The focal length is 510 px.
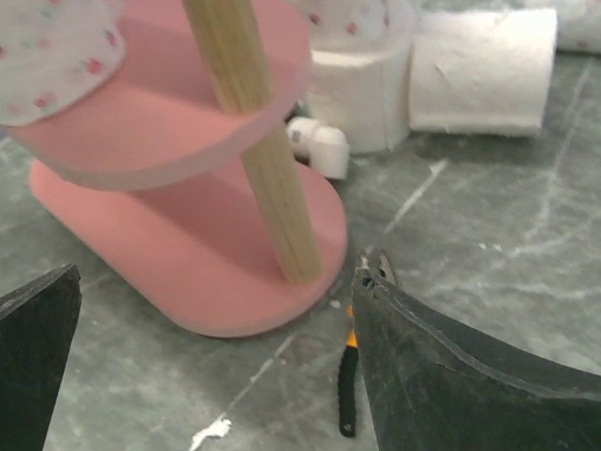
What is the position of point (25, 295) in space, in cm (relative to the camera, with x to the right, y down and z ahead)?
(-6.3, 1.6, 11.0)

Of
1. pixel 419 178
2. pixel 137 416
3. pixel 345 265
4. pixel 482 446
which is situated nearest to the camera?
pixel 482 446

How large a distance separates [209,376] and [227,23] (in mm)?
263

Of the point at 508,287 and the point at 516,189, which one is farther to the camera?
the point at 516,189

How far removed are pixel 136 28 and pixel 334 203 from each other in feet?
0.679

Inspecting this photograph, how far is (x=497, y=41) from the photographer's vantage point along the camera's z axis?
1.364 feet

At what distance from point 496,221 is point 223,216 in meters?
0.223

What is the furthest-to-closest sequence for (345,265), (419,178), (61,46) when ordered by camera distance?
(419,178) → (345,265) → (61,46)

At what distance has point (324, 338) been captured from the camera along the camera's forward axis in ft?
1.276

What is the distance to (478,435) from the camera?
0.256 ft

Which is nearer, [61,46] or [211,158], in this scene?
[211,158]

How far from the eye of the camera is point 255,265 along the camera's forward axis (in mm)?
408

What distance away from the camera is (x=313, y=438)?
0.345 metres

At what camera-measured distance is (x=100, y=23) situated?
0.296 m

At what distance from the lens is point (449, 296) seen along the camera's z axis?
395 millimetres

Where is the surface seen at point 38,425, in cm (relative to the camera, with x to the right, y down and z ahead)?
(-6.2, 4.8, 11.5)

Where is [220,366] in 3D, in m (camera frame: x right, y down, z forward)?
(-0.062, 0.107, 0.388)

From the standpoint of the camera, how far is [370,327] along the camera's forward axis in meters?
0.134

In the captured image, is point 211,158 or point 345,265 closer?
point 211,158

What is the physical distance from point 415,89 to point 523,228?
14.2 centimetres

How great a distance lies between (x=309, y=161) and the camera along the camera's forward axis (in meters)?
0.469

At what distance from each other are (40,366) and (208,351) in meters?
0.289

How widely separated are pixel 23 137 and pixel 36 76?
0.131ft
